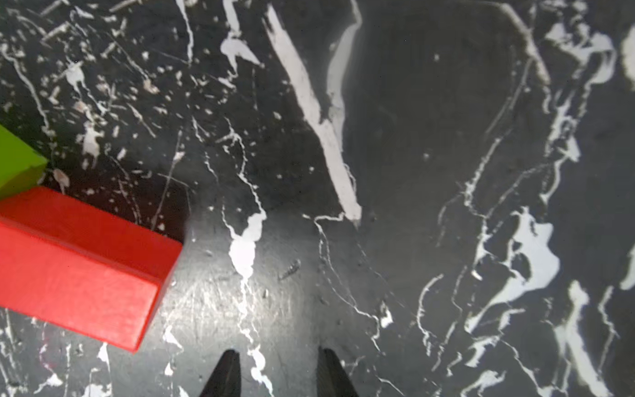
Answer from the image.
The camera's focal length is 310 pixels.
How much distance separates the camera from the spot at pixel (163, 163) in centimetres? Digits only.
11.0
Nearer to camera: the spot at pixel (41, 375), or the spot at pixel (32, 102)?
spot at pixel (32, 102)
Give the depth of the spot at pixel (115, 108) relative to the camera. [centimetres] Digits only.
10.2
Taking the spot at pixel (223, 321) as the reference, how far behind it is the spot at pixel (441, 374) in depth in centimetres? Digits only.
2.7
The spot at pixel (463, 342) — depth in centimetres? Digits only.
15.7
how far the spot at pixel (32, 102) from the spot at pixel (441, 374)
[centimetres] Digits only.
20.6
